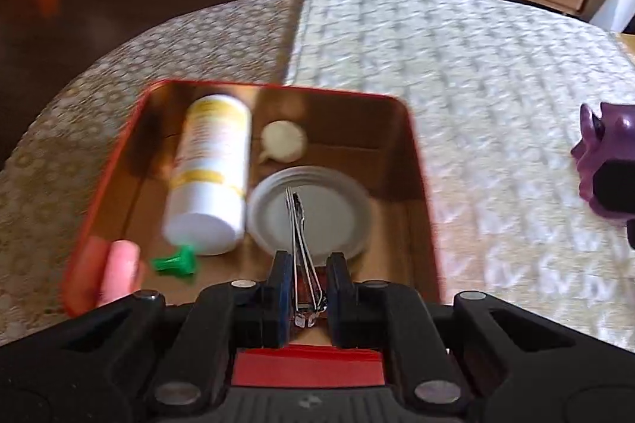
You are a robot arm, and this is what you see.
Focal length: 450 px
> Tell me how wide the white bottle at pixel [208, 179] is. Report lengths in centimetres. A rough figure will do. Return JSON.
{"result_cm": 5}
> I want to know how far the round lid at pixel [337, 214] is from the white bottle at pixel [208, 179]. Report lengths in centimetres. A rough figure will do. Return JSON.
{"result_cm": 8}
